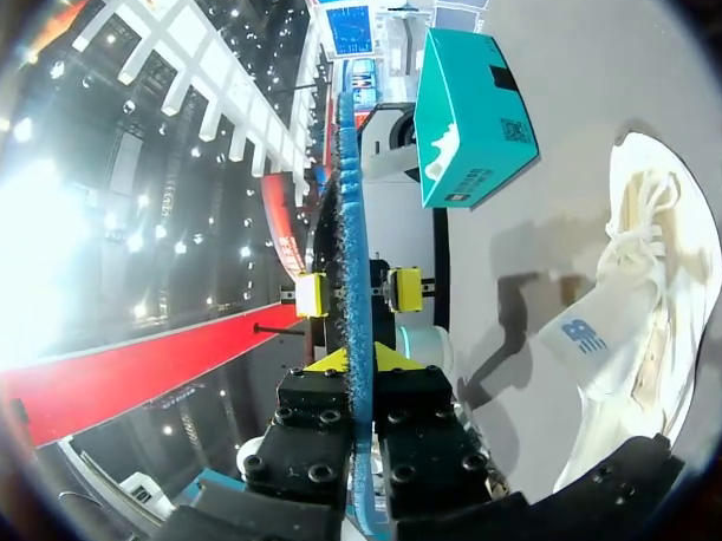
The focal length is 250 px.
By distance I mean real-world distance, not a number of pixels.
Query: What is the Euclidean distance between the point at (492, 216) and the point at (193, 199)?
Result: It's about 5.60 m.
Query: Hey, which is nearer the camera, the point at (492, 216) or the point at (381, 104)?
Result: The nearer one is the point at (492, 216).
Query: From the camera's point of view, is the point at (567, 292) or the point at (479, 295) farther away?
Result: Looks like the point at (479, 295).
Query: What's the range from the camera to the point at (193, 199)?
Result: Roughly 4.32 m from the viewpoint.
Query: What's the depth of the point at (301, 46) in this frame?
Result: 5.50 m from the camera.
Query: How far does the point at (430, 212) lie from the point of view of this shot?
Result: Roughly 2.53 m from the viewpoint.
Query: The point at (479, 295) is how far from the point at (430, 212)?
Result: approx 2.09 m
